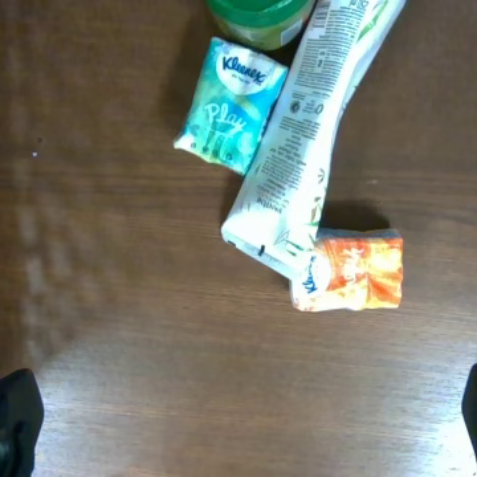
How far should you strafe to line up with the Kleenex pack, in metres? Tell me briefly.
Looks like 0.014 m left.
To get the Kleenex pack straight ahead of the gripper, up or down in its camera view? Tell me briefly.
Up in the wrist-cam view.
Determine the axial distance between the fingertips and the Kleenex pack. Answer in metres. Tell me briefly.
0.203 m from the fingertips.
